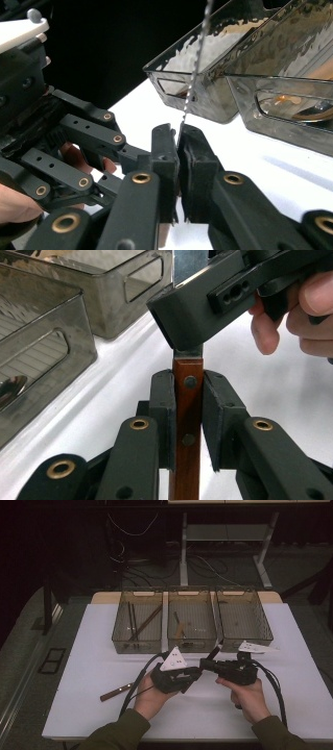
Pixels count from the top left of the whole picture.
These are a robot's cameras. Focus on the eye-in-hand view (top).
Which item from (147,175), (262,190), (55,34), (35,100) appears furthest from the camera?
(55,34)

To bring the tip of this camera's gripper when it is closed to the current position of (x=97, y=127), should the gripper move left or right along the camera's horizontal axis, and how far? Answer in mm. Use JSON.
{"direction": "left", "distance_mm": 47}

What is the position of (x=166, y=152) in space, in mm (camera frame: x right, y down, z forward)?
(0, 10, 79)

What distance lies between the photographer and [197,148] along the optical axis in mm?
83

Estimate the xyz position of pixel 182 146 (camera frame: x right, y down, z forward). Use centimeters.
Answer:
(0.6, 0.8, 9.1)

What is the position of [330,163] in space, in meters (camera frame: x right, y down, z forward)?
(0.132, 0.031, 0.191)

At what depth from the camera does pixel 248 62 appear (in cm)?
24.9

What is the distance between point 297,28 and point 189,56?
0.181 m

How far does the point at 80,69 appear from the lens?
0.986 metres

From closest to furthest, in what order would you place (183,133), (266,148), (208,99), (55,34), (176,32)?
(183,133)
(266,148)
(208,99)
(55,34)
(176,32)

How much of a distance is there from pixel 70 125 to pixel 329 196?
19.3 cm

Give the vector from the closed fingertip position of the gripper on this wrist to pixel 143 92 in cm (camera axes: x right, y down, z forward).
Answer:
(-5.2, -7.9, 38.6)

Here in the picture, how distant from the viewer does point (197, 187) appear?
0.254ft

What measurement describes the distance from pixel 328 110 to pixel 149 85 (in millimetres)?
360

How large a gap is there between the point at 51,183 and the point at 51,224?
8.6 centimetres

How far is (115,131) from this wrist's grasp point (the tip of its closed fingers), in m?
0.046

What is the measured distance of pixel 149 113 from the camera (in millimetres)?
414

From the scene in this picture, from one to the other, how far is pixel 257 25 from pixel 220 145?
1.045 ft

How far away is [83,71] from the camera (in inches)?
39.19

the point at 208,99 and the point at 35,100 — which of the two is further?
the point at 208,99

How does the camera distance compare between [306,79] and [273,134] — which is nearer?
[306,79]

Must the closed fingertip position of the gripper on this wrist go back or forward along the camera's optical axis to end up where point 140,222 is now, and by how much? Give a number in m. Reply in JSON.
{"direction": "back", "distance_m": 0.062}

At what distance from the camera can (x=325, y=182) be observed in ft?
0.597

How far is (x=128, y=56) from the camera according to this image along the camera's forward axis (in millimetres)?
1087

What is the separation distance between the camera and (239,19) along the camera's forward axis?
0.454 m

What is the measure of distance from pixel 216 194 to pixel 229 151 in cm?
19.0

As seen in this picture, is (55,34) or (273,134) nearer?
(273,134)
